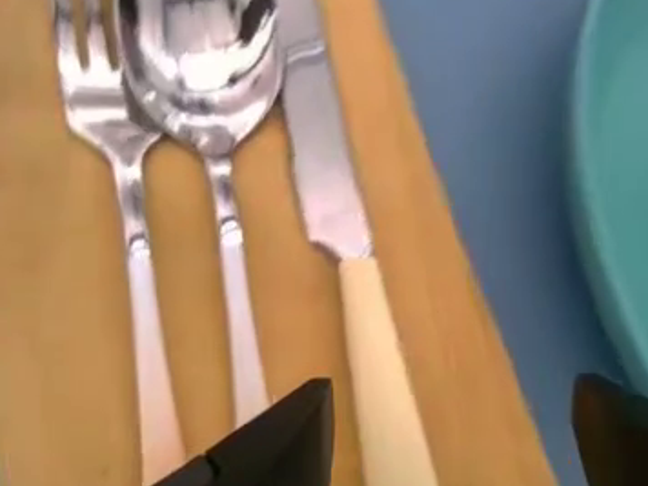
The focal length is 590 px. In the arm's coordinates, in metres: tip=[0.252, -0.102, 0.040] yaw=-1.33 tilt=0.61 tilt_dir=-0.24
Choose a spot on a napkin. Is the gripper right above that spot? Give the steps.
Napkin: at (31, 186)
Spot straight below the gripper: (386, 396)
Gap right in the picture ≈ -0.087 m
Gap up in the picture ≈ 0.049 m
Picture right, in the arm's axes = (cos(yaw), sin(yaw)) = (cos(-1.33), sin(-1.33)) = (0.238, -0.971)
Picture up, in the arm's axes = (-sin(yaw), cos(yaw)) = (0.971, 0.238)
Move = gap right × picture right + gap up × picture up = -0.087 × (0.238, -0.971) + 0.049 × (0.971, 0.238) = (0.027, 0.096) m
Target = tip + move = (0.252, -0.102) + (0.027, 0.096) = (0.279, -0.006) m
Length of the move = √(0.027² + 0.096²) = 0.100 m
Lined up (within 0.02 m)? 0.100 ≥ 0.02, so no
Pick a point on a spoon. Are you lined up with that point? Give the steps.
Spoon: at (193, 2)
Spot straight below the gripper: (386, 396)
Gap right in the picture ≈ -0.052 m
Gap up in the picture ≈ 0.106 m
Picture right, in the arm's axes = (cos(yaw), sin(yaw)) = (cos(-1.33), sin(-1.33)) = (0.238, -0.971)
Picture up, in the arm's axes = (-sin(yaw), cos(yaw)) = (0.971, 0.238)
Move = gap right × picture right + gap up × picture up = -0.052 × (0.238, -0.971) + 0.106 × (0.971, 0.238) = (0.091, 0.076) m
Target = tip + move = (0.252, -0.102) + (0.091, 0.076) = (0.343, -0.026) m
Length of the move = √(0.091² + 0.076²) = 0.119 m
Lined up (within 0.02 m)? 0.119 ≥ 0.02, so no
